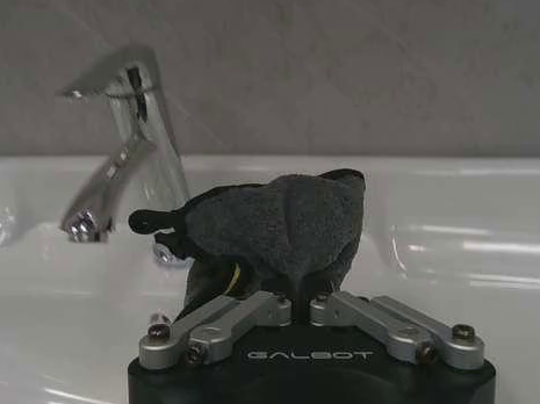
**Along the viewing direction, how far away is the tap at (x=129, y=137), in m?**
0.317 meters

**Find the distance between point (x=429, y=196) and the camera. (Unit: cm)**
38.5 centimeters

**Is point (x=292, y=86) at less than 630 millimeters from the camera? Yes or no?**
yes

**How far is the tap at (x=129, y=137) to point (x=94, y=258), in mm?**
155 millimeters

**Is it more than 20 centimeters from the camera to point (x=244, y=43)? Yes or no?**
yes

